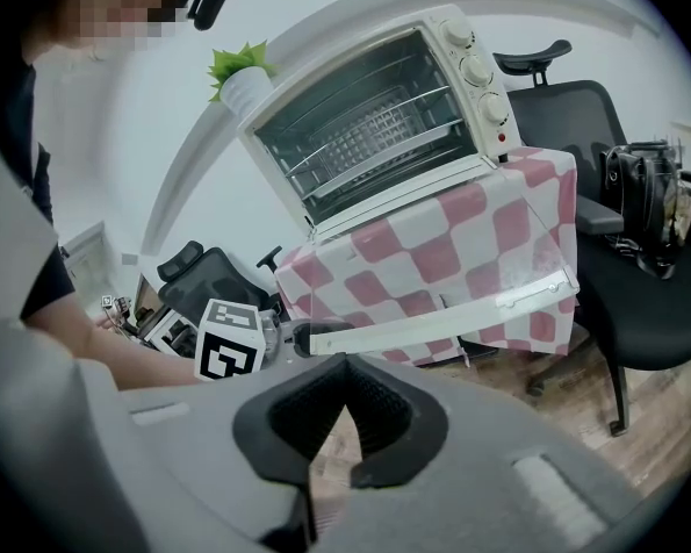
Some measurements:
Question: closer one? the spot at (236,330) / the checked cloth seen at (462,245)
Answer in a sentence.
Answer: Of the spot at (236,330) and the checked cloth seen at (462,245), the shallower in depth is the spot at (236,330).

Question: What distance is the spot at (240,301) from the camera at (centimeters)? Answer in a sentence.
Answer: From the lens, the spot at (240,301) is about 106.9 centimeters away.

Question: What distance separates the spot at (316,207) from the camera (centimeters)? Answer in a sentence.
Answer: The z-distance from the camera to the spot at (316,207) is 32.5 centimeters.

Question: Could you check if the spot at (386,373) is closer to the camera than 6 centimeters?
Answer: nope

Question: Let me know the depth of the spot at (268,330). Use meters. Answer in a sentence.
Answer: From the lens, the spot at (268,330) is about 0.191 meters away.

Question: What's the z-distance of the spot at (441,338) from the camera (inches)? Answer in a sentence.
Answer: The spot at (441,338) has a depth from the camera of 6.3 inches.

